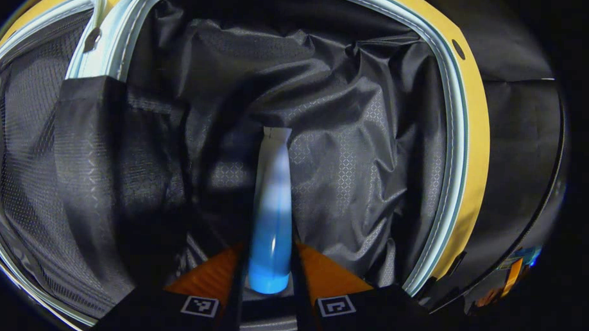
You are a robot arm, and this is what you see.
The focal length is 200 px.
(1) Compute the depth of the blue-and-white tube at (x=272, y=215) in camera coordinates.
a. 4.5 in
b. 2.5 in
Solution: a. 4.5 in
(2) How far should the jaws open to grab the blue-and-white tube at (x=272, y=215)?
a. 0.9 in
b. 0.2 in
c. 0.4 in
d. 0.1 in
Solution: a. 0.9 in
